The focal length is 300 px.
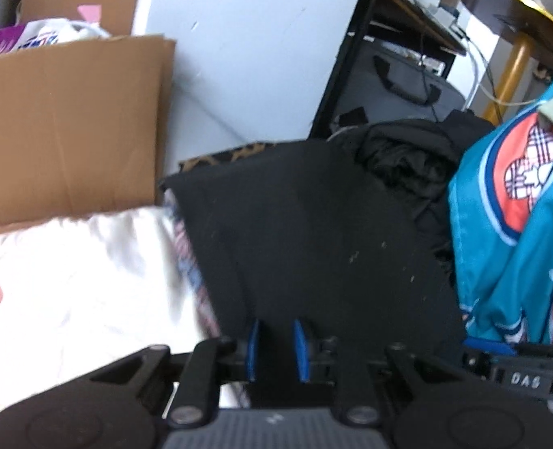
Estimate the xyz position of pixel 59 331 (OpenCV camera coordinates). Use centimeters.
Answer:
(-17.9, 8.2, 18.4)

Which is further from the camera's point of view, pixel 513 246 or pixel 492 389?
pixel 513 246

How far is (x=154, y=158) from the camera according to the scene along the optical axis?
314 millimetres

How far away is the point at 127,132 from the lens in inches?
10.80

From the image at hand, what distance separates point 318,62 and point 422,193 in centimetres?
22.2

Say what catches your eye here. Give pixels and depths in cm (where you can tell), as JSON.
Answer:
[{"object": "leopard-print cloth", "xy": [229, 157]}, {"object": "cardboard box", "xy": [55, 132], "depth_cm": 23.6}, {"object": "black garment", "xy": [318, 246]}, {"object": "white panel", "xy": [258, 51], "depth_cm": 31.1}]

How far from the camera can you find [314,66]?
13.89 inches

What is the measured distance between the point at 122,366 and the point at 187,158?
0.32 metres

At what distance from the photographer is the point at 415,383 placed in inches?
2.54

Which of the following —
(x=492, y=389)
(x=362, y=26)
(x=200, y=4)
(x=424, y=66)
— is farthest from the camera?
(x=424, y=66)

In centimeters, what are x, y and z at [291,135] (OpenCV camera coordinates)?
(2.1, -12.8, 41.4)

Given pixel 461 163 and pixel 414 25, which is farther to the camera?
pixel 414 25

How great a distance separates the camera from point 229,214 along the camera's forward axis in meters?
0.21

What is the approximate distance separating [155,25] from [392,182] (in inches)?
14.22

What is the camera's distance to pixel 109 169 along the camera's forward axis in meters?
0.30

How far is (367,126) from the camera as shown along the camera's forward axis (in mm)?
396

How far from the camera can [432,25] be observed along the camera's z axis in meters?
0.46

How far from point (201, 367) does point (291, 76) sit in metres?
0.36
